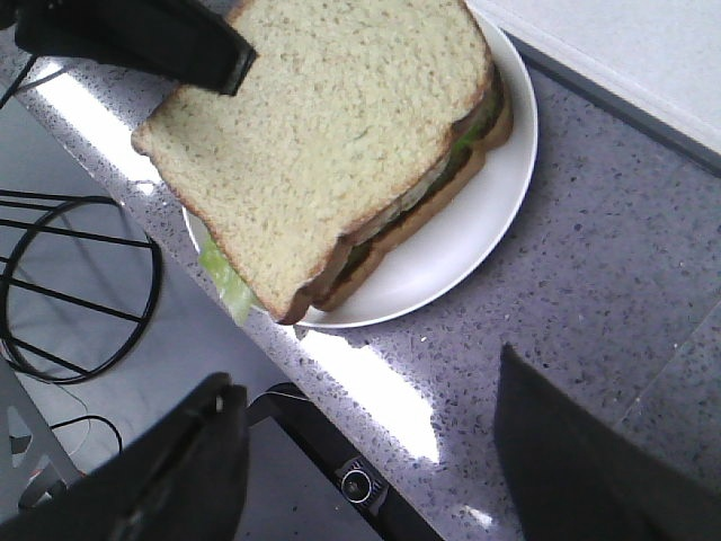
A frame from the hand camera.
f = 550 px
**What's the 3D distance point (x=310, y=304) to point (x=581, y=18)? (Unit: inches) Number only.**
7.5

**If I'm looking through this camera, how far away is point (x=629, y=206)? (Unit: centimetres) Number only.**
24.9

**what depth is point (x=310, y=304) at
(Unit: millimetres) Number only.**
242

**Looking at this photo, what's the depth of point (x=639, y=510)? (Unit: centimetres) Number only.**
6.4

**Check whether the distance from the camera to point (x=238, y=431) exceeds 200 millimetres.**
Nope.

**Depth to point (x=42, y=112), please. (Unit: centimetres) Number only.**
36.6

